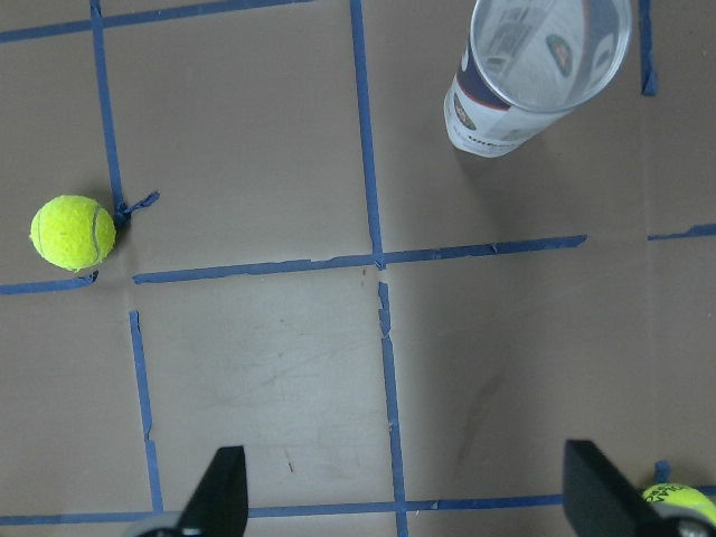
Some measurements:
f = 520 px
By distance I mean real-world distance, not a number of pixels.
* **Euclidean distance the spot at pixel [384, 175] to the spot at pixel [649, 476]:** 36.8 cm
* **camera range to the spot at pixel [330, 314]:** 48.3 cm
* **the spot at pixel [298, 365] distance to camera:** 49.1 cm
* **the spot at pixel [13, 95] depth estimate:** 48.5 cm
